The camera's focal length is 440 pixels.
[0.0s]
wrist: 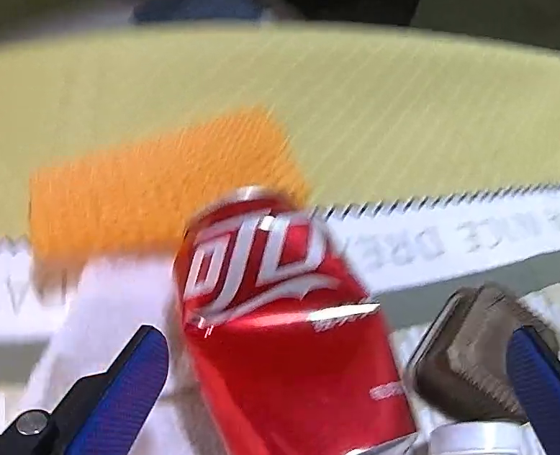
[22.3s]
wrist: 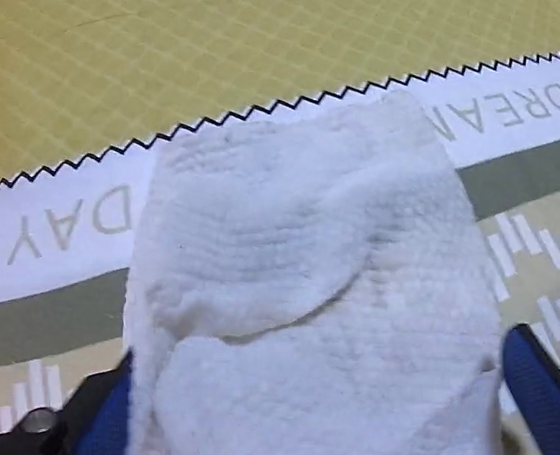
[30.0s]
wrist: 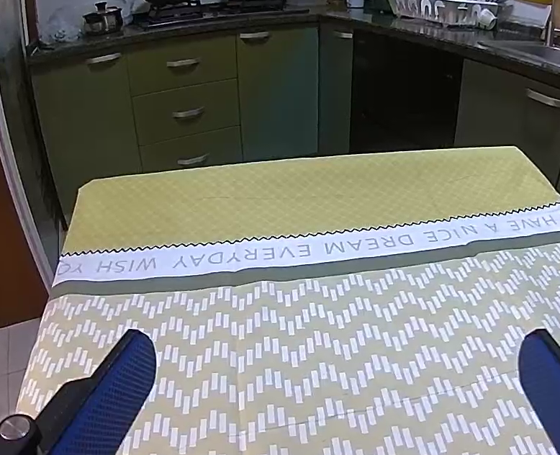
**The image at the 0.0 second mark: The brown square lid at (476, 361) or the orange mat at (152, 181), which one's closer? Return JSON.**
{"value": "brown square lid"}

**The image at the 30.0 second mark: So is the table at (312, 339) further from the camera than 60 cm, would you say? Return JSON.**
{"value": false}

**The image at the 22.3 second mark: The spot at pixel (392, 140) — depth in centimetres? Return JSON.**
{"value_cm": 15.8}

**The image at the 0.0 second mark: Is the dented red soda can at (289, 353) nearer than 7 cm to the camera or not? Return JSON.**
{"value": false}

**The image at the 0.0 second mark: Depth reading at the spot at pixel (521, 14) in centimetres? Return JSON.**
{"value_cm": 76.2}

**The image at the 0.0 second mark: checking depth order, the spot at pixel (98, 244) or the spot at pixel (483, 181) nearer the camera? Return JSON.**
{"value": "spot at pixel (98, 244)"}

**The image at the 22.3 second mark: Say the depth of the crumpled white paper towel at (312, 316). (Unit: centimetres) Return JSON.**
{"value_cm": 12.8}

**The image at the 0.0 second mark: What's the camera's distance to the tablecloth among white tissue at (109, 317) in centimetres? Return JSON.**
{"value_cm": 18.3}

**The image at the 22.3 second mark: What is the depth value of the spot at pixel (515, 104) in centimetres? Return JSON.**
{"value_cm": 16.9}

